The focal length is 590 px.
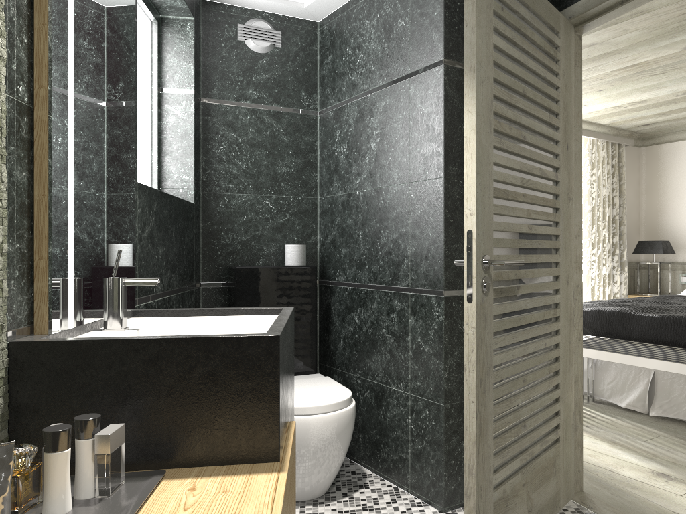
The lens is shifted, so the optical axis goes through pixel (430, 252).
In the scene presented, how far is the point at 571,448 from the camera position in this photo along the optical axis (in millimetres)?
2991

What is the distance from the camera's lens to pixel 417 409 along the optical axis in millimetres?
3000

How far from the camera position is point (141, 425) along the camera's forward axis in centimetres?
142

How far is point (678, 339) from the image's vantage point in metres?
4.40

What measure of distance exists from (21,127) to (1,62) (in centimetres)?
16

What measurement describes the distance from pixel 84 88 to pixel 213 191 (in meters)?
1.91

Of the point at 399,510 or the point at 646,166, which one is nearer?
the point at 399,510

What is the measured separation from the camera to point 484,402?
2.19 meters

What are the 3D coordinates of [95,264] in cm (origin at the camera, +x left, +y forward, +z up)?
(102, 178, -3)

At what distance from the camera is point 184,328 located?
2.15 m

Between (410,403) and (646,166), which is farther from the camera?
(646,166)

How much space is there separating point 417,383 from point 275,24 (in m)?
2.45

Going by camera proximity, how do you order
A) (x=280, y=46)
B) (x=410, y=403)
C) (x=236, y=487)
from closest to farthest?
(x=236, y=487), (x=410, y=403), (x=280, y=46)

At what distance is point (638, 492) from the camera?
10.1 feet

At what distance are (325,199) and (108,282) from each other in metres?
2.12

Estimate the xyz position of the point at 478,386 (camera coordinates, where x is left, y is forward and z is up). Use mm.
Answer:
(-176, 2154, -493)

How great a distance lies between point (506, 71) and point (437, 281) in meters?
1.04

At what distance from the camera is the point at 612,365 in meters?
4.83

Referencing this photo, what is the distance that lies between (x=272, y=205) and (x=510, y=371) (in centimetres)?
207

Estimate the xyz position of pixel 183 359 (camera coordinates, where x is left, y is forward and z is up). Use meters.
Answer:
(0.61, 1.44, -0.26)

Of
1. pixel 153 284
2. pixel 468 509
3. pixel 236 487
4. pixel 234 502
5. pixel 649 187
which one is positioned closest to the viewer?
pixel 234 502

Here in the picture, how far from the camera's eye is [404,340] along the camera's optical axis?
3.10 m

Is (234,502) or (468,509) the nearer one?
(234,502)
